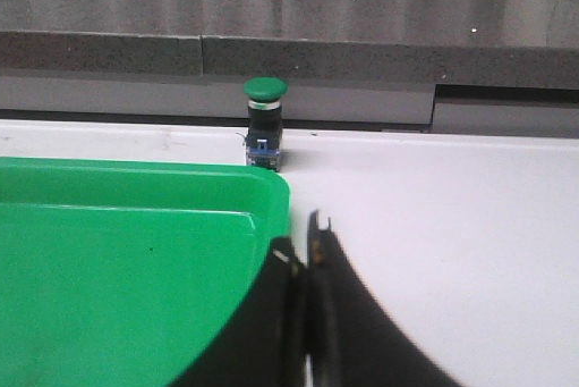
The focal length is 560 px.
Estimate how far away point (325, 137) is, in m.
0.549
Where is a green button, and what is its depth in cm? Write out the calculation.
Pixel: (264, 123)
Opposite edges: (248, 124), (282, 124)
Size in pixels = 282 − 248 = 34 px
Physical size ≈ 2.9 cm
Distance = focal length × physical size / size in pixels = 560 × 2.9 / 34 = 47.8 cm
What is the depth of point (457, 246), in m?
0.404
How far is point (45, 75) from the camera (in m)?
0.551
